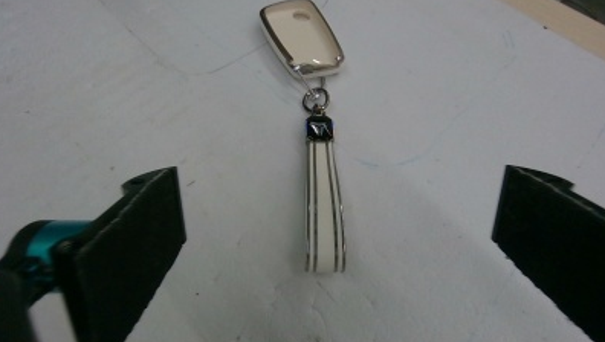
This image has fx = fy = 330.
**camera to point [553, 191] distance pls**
That's 7.6 cm.

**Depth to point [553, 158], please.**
Somewhere near 19.4 cm.

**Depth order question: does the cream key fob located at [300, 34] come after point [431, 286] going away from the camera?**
Yes

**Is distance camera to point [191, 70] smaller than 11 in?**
Yes

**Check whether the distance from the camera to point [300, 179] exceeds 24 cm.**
No

